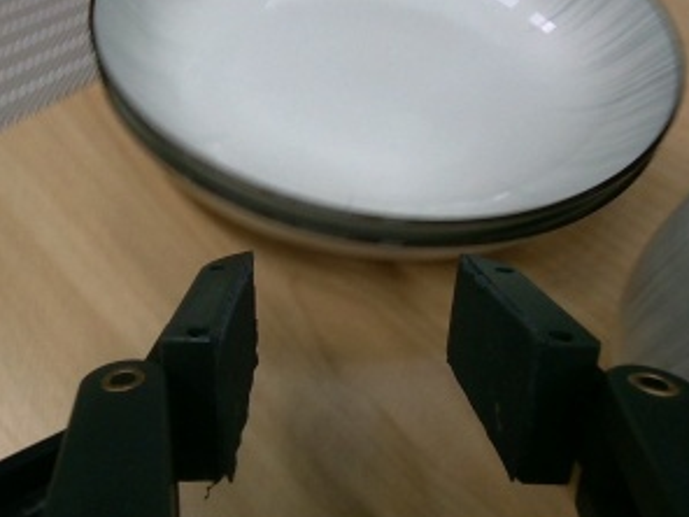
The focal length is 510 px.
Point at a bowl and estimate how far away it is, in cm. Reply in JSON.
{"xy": [406, 122], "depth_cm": 17.3}
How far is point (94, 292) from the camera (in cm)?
14.3
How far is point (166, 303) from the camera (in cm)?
14.1
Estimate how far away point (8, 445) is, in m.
0.120
